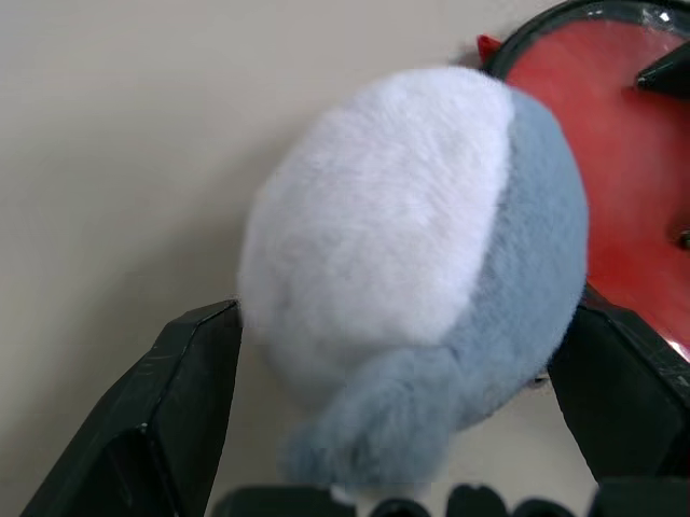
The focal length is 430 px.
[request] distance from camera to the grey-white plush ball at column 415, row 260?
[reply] ~67 mm
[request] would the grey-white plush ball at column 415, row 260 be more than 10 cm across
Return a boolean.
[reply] False
